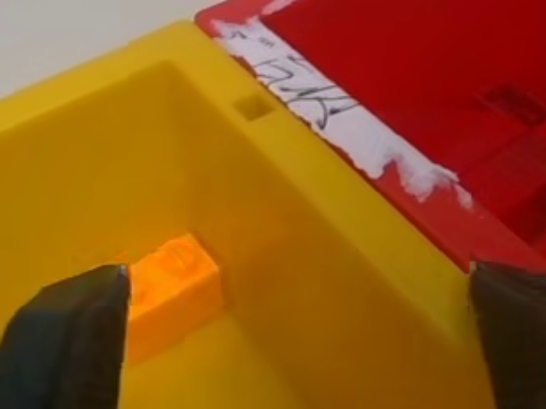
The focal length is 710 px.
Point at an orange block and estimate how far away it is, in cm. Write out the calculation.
Location: (173, 285)
Edge pixels: (137, 260), (187, 335)
Span in the image = √((187 - 137)² + (335 - 260)²) = 90 px
Real span ≈ 2.4 cm
Distance from the camera = focal length × real span / span in the image = 710 × 2.4 / 90 = 18.9 cm
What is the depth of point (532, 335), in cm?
8.1
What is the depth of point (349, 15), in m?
0.166
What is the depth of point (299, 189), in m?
0.124
